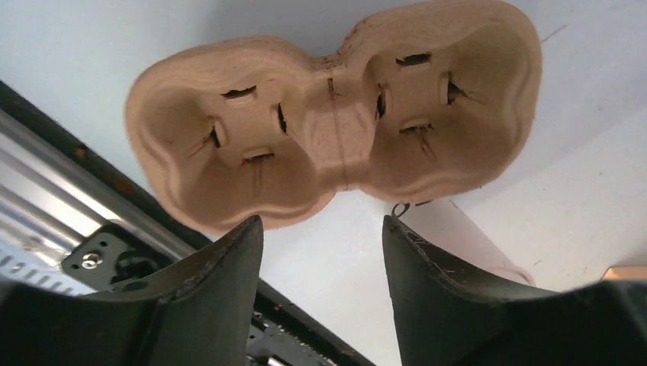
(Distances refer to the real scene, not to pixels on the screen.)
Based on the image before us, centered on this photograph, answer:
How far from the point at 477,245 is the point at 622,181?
144 millimetres

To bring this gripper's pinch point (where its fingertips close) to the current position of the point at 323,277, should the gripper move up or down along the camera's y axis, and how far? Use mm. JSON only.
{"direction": "down", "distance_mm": 79}

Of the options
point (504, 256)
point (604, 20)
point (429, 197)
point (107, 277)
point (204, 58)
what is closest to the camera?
point (204, 58)

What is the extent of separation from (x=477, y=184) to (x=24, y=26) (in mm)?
293

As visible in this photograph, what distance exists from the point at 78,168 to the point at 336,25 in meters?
0.223

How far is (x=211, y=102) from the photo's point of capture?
196 mm

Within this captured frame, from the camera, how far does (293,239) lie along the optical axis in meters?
0.308

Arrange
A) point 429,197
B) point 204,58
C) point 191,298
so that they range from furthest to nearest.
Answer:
point 429,197 > point 204,58 > point 191,298

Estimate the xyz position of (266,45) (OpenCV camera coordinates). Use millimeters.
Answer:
(-27, -64, 151)

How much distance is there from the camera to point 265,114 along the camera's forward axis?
20.6 centimetres

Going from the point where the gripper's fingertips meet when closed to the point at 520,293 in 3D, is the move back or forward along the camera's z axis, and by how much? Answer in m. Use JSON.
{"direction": "back", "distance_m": 0.083}

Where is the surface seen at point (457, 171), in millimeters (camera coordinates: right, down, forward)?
(79, -8, 196)

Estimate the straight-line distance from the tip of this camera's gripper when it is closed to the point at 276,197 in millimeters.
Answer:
59

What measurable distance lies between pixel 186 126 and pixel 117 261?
18.3 cm

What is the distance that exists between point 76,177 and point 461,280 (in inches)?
11.38

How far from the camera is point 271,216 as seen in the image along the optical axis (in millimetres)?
196

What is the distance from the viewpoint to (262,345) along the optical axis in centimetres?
38.5

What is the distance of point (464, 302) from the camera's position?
0.199 ft

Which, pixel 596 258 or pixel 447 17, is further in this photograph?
pixel 596 258

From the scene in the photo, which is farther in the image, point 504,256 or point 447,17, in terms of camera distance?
point 504,256

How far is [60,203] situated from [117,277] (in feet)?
0.273

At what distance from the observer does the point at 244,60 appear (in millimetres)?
150

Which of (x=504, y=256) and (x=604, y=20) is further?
(x=504, y=256)

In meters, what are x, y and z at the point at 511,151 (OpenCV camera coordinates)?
(0.108, -0.019, 0.189)

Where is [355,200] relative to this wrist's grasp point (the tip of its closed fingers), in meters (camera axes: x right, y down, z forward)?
(0.029, -0.003, 0.142)

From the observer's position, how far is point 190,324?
0.227ft

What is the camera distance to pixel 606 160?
11.48 inches
